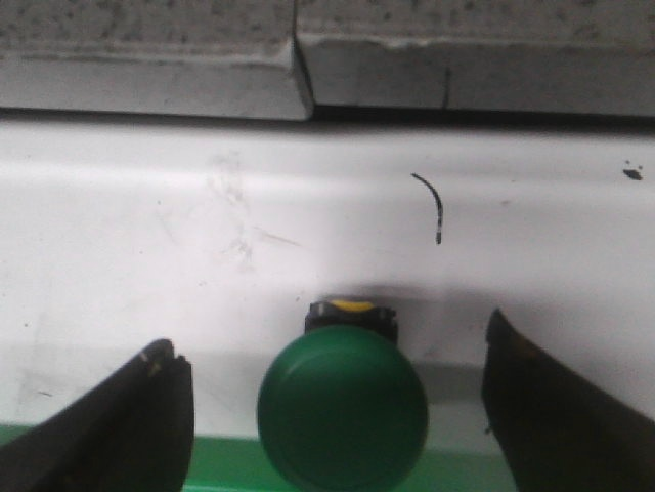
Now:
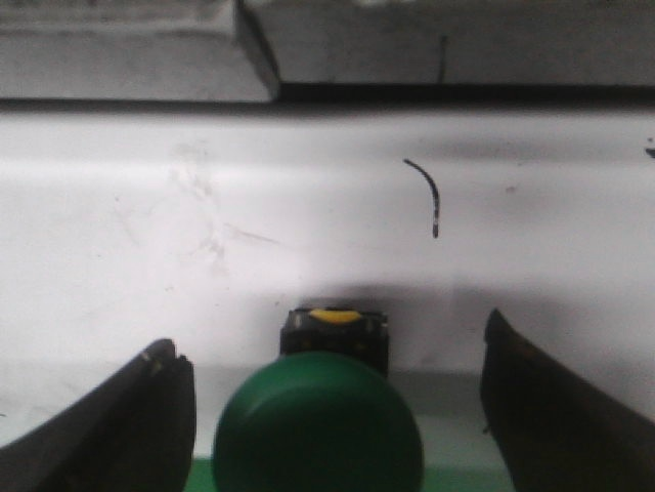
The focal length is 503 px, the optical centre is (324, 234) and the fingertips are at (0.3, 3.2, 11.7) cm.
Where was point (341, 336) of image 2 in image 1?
[358, 321]
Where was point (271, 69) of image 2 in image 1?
[309, 93]
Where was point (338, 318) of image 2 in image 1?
[355, 307]
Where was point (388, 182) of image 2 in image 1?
[398, 194]
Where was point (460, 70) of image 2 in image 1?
[461, 98]
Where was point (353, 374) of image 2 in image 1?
[371, 344]
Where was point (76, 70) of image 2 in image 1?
[155, 90]
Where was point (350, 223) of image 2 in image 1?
[363, 229]
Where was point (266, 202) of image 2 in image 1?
[291, 208]
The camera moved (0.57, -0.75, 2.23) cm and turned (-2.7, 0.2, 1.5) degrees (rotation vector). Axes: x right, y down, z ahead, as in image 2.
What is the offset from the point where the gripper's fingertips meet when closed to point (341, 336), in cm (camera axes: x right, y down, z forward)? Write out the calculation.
In image 1: (358, 321)
Lens distortion: small
Without the rotation = (358, 321) rotated by (2.7, -0.2, -1.5) degrees = (358, 296)
Disparity in y = 296 − 336 = -40 px
Pixels from centre = 296 − 234 = 62 px
Depth = (focal length × move down − pixels from centre × move ahead) / disparity = (503 × (-0.75) − 62 × 2.23) / (-40) = (-377.25 − 138.26) / (-40) = -515.51 / (-40) = 12.9 cm
Right of the camera = (x − centre x) × depth / focal length = (341 − 324) × 12.9 / 503 = 0.4 cm
Down from the camera = (y − centre y) × depth / focal length = (336 − 234) × 12.9 / 503 = 2.6 cm
Offset = (right, down, depth) − fingertips = (0.4, 2.6, 12.9) − (0.3, 3.2, 11.7) = (0.1, -0.6, 1.2) cm
Would closing now pinch that exact spot? maybe
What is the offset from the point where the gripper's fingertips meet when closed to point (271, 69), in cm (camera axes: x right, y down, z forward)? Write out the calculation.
In image 1: (309, 93)
Lens distortion: small
Without the rotation = (309, 93) rotated by (2.7, -0.2, -1.5) degrees = (303, 68)
Disparity in x = 303 − 271 = 32 px
Pixels from centre = 303 − 324 = -21 px
Depth = (focal length × move right − pixels from centre × move ahead) / disparity = (503 × 0.57 − (-21) × 2.23) / 32 = (286.71 − (-46.83)) / 32 = 333.54 / 32 = 10.4 cm
Right of the camera = (x − centre x) × depth / focal length = (271 − 324) × 10.4 / 503 = -1.1 cm
Down from the camera = (y − centre y) × depth / focal length = (69 − 234) × 10.4 / 503 = -3.4 cm
Offset = (right, down, depth) − fingertips = (-1.1, -3.4, 10.4) − (0.3, 3.2, 11.7) = (-1.4, -6.6, -1.3) cm
Would closing now pinch that exact spot? no
